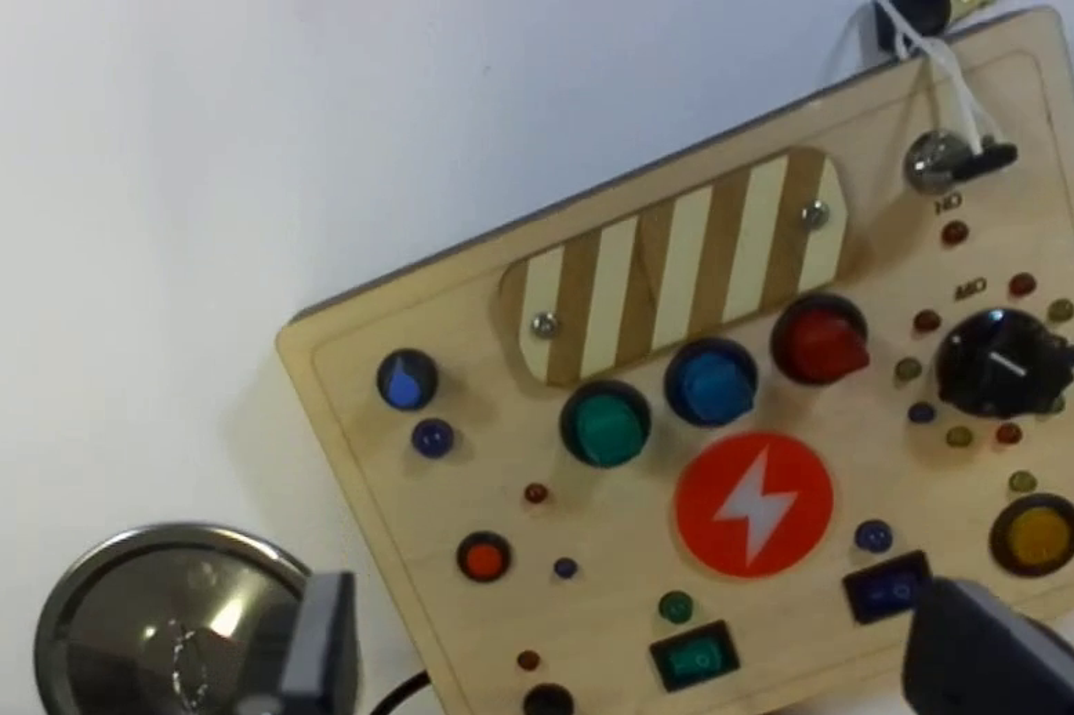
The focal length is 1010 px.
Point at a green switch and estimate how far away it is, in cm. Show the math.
Pixel: (693, 659)
Edge pixels: (659, 670), (730, 645)
Size in the image = √((730 − 659)² + (670 − 645)²) = 75 px
Physical size ≈ 1.9 cm
Depth = focal length × physical size ÷ size in the image = 1010 × 1.9 ÷ 75 = 25.6 cm
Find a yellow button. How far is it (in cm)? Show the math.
Pixel: (1037, 537)
Edge pixels: (1036, 496), (1036, 576)
Size in the image = 576 − 496 = 80 px
Physical size ≈ 2.1 cm
Depth = focal length × physical size ÷ size in the image = 1010 × 2.1 ÷ 80 = 26.5 cm
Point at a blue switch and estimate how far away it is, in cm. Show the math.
Pixel: (886, 588)
Edge pixels: (849, 602), (930, 574)
Size in the image = √((930 − 849)² + (602 − 574)²) = 86 px
Physical size ≈ 2.0 cm
Depth = focal length × physical size ÷ size in the image = 1010 × 2.0 ÷ 86 = 23.5 cm
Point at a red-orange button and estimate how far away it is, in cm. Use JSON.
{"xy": [485, 559], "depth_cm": 25.9}
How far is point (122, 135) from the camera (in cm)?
26.7
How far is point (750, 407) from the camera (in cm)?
24.0
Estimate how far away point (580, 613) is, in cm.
26.2
